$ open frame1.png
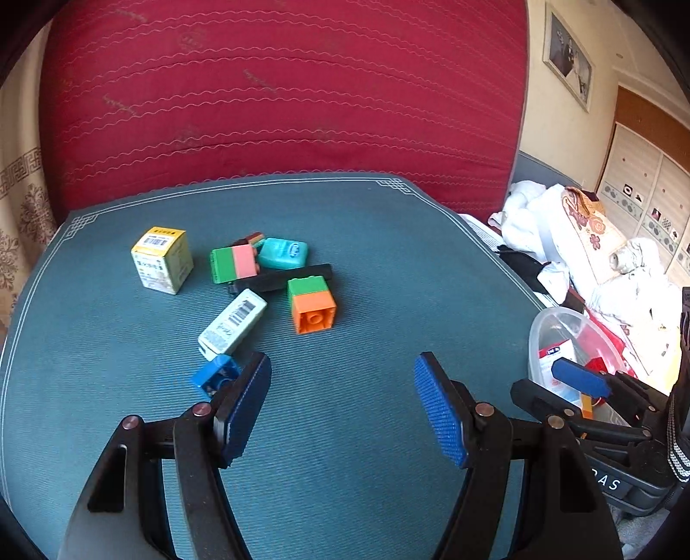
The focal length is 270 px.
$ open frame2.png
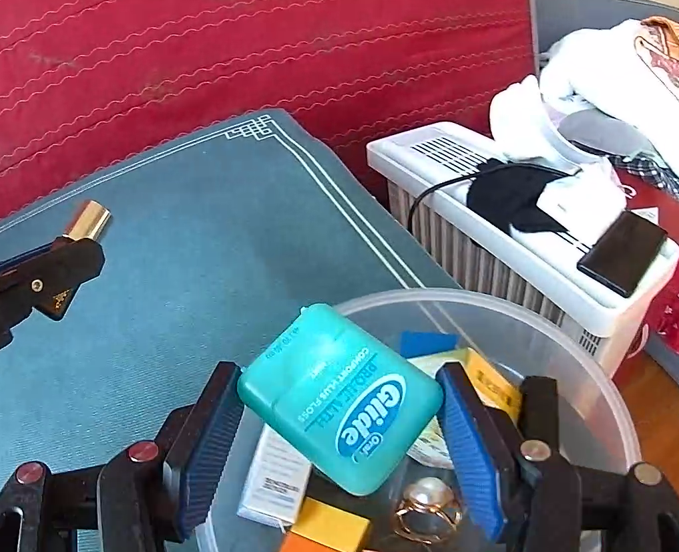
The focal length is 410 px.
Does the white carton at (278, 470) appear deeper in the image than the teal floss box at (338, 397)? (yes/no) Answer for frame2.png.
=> Yes.
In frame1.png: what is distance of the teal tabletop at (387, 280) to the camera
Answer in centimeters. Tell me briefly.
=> The camera is 30.0 centimeters from the teal tabletop at (387, 280).
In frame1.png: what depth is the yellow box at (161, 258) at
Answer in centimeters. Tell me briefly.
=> 19.7 centimeters, roughly.
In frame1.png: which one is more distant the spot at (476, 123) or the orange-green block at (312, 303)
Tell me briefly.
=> The spot at (476, 123) sits farther back.
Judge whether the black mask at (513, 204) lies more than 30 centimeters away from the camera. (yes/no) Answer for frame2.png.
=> Yes.
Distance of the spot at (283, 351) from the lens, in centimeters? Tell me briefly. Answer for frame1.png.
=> Approximately 21.3 centimeters.
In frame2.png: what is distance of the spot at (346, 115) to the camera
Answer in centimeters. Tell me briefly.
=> 76.9 centimeters.
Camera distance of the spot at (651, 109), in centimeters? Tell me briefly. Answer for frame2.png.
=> 71.6 centimeters from the camera.
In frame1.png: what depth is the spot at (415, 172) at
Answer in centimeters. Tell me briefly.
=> Estimated at 71.9 centimeters.
